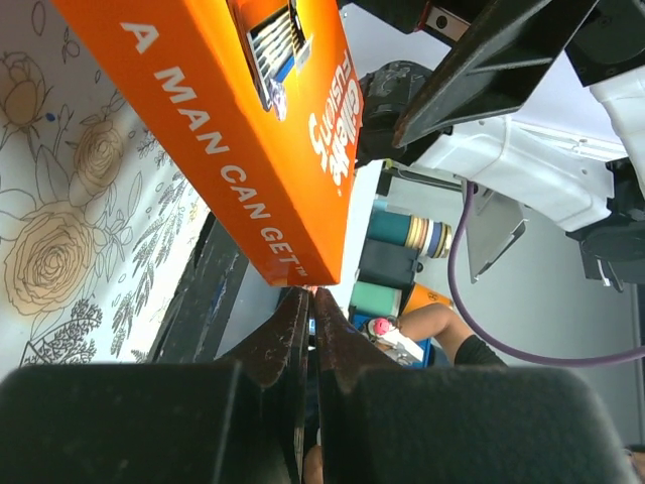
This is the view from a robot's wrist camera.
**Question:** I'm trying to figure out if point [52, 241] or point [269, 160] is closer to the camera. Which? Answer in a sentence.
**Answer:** Point [269, 160] is the nearer one.

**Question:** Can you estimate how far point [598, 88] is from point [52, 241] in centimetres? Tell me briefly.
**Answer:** Best guess: 33.3 cm.

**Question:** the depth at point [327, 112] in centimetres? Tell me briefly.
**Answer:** About 13.1 cm.

